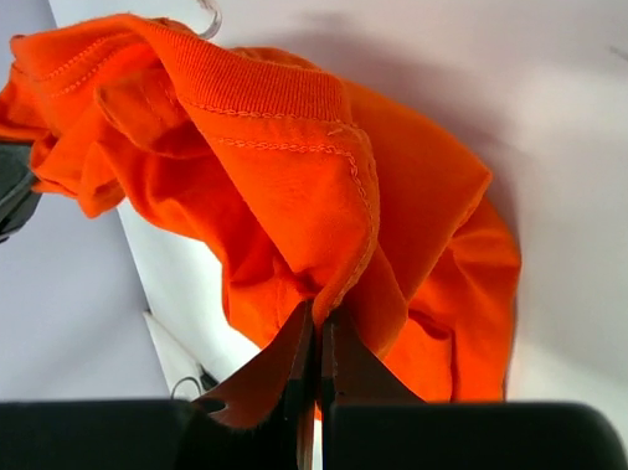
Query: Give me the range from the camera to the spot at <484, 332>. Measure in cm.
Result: ~24.0cm
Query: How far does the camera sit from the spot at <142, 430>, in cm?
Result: ~3.3cm
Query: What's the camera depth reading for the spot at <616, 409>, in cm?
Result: ~21.3cm
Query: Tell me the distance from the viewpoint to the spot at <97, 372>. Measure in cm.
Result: ~82.6cm
